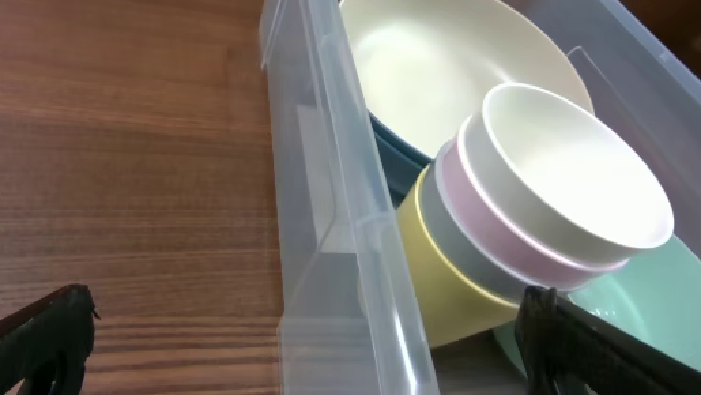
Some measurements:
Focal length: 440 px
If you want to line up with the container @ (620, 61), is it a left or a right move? Looks like right.
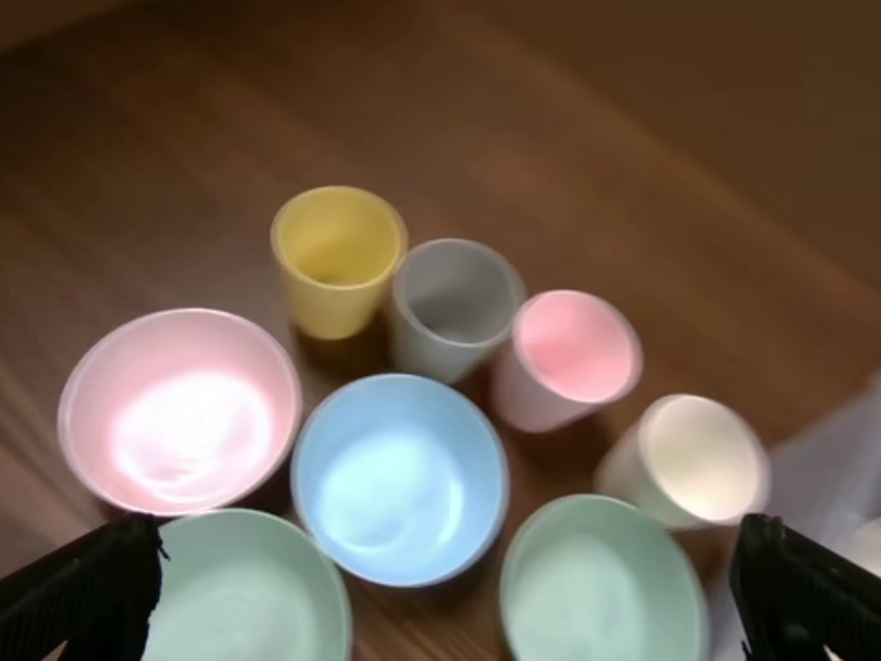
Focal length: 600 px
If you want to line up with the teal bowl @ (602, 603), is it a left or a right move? Looks like right.
